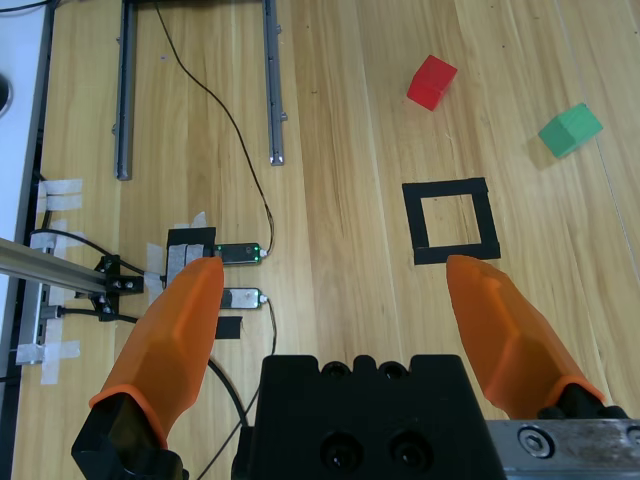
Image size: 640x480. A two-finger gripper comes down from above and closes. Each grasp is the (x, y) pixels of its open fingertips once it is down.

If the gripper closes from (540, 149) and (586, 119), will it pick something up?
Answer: Yes

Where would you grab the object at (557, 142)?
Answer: [[547, 117], [579, 158]]

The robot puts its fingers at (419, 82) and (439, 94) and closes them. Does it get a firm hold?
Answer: No

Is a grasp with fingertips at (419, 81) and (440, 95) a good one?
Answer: No

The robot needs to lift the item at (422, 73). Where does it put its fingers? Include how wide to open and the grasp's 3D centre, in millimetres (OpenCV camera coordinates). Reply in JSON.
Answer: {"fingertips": [[408, 76], [450, 100]], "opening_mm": 62, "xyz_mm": [140, -204, 497]}

